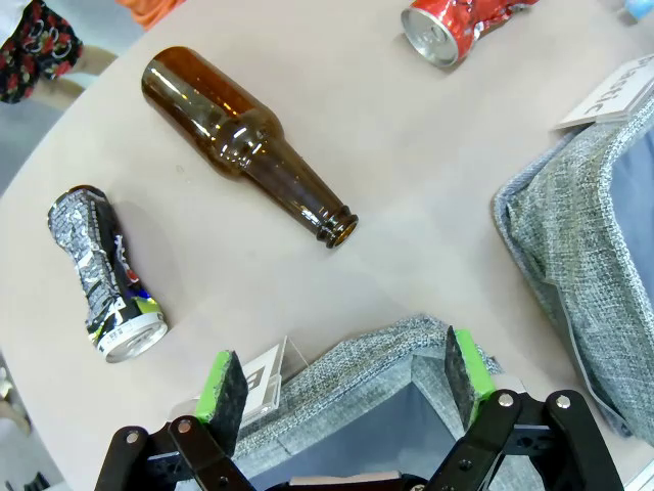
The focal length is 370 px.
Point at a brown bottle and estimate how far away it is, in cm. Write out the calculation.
Position in the image: (228, 125)
Edges: (226, 172), (277, 121)
Size in the image = √((277 - 226)² + (172 - 121)²) = 72 px
True size ≈ 4.6 cm
Depth = focal length × true size / size in the image = 370 × 4.6 / 72 = 23.6 cm
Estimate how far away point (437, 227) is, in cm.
23.9
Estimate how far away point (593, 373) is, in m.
0.169
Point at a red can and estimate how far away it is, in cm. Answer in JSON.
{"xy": [441, 28], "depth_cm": 20.5}
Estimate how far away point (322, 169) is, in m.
0.255
